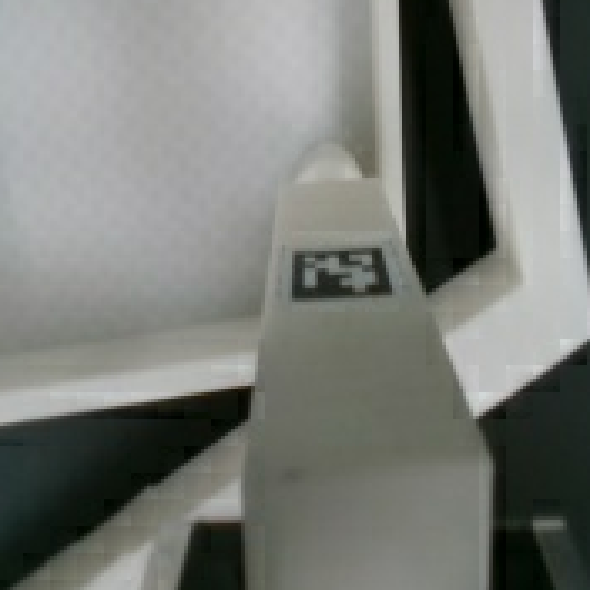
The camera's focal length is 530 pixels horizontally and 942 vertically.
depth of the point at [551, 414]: 0.214 meters
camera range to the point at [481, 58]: 0.167 meters
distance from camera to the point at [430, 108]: 0.197 meters
